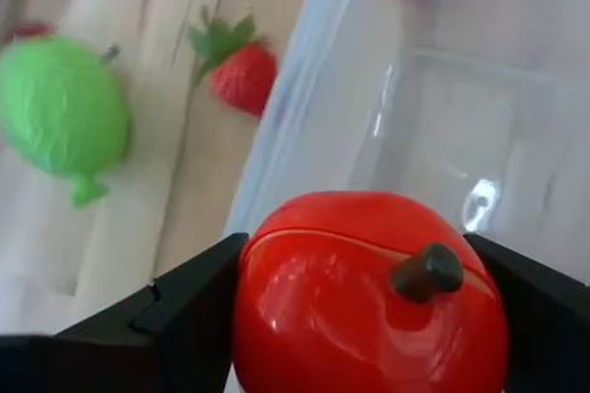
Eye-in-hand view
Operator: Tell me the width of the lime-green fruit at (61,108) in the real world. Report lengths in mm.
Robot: Approximately 69 millimetres.
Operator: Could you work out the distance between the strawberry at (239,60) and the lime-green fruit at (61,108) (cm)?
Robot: I'd say 7.9 centimetres.
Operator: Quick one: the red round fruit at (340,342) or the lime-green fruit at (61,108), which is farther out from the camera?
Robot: That would be the lime-green fruit.
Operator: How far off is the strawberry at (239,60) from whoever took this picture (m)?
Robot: It's roughly 0.180 metres from the lens.
